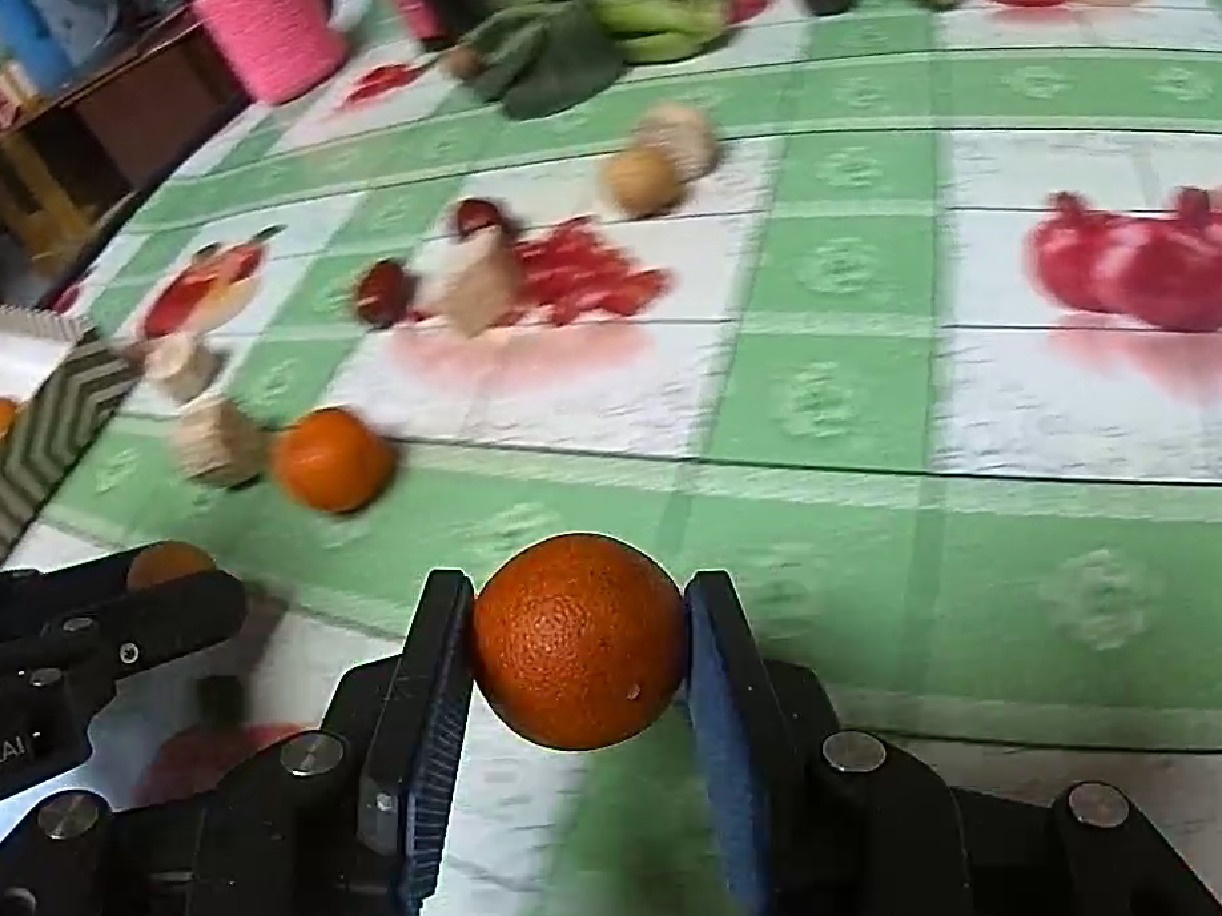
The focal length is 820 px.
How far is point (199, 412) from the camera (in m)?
0.246
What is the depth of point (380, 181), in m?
0.376
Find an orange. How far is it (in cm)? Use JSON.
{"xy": [578, 638], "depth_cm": 10.3}
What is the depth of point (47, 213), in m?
1.962
